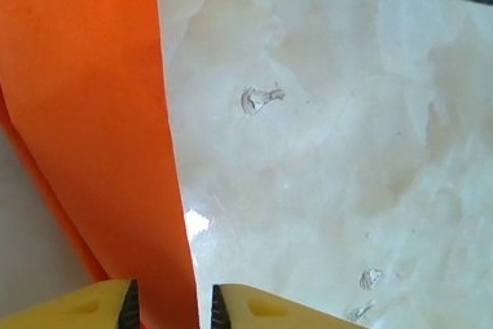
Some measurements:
The paper near (65, 39): how far in front of the fingers, along the direction the hand points? Answer: 30 mm.
Is the gripper more to the left than the paper near (65, 39) is? Answer: Nope.
